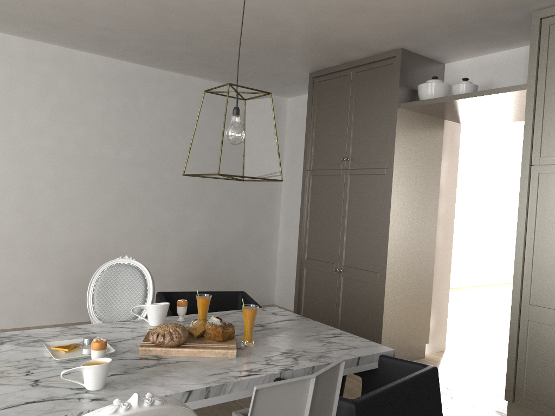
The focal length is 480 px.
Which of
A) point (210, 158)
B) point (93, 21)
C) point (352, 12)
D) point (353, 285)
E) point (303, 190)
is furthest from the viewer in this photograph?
point (210, 158)

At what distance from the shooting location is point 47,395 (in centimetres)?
138

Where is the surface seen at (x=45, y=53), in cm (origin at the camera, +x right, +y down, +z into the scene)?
(-193, -128, 400)

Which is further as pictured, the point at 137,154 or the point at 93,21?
the point at 137,154

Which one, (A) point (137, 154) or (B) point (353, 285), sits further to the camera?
(A) point (137, 154)

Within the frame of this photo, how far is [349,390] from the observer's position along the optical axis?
3086 mm

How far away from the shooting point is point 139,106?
4488mm

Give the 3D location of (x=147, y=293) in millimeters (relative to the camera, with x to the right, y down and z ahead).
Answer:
(-702, 460, 2590)

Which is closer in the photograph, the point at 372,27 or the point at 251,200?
the point at 372,27

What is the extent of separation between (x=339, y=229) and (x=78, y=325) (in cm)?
237

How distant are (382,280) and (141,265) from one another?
1.81 metres

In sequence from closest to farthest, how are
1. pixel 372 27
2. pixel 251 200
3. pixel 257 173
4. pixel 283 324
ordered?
1. pixel 257 173
2. pixel 283 324
3. pixel 372 27
4. pixel 251 200

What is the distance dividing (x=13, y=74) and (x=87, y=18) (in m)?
0.98

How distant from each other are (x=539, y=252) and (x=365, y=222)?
1.33 metres

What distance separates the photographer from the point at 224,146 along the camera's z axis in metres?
5.05

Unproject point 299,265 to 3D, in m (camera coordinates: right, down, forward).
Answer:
(0.20, 0.52, 4.36)

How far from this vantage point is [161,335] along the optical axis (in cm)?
179

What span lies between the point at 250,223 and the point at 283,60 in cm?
191

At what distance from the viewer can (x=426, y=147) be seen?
12.3 ft

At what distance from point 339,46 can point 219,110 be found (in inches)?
69.6

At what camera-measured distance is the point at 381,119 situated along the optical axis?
3699 mm

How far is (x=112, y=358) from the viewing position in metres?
1.73

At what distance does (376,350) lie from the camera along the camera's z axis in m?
2.04
